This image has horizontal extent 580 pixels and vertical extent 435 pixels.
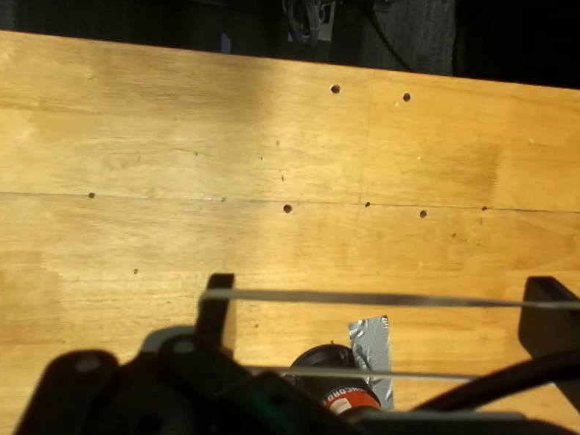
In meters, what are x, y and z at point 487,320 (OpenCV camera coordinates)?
(0.241, 0.126, 0.668)

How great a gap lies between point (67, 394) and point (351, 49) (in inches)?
53.34

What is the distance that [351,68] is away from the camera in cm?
55.8

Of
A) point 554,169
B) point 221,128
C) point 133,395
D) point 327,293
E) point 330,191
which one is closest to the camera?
point 133,395

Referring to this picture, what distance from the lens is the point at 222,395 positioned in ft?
0.308

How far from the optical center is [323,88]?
0.553m

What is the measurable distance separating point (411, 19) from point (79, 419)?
147.9cm

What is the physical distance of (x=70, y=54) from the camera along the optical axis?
486mm

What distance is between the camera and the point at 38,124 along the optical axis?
0.493m

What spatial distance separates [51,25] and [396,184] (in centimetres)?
89.5

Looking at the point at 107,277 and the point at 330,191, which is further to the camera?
the point at 330,191

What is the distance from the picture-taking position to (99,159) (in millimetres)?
514

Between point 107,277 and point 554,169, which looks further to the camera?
point 554,169

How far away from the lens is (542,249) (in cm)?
66.7

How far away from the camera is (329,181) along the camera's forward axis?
57.7 centimetres

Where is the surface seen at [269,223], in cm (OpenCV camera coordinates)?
(-2.2, 0.7, 57.1)

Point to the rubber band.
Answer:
[364, 298]

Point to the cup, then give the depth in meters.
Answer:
(348,395), 0.556 meters

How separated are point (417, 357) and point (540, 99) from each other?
33.2cm
